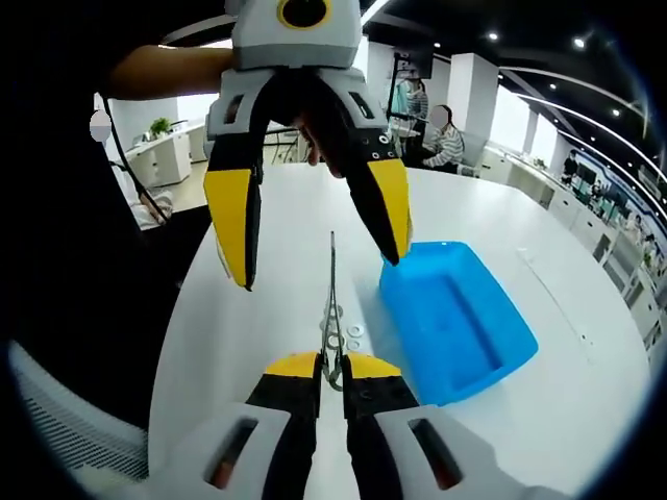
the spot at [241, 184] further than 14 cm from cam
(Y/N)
N
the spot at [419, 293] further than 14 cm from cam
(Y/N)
Y
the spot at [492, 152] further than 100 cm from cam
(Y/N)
Y
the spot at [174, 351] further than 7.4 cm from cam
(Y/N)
Y
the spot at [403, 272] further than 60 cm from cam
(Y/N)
N
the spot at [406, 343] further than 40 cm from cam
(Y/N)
N
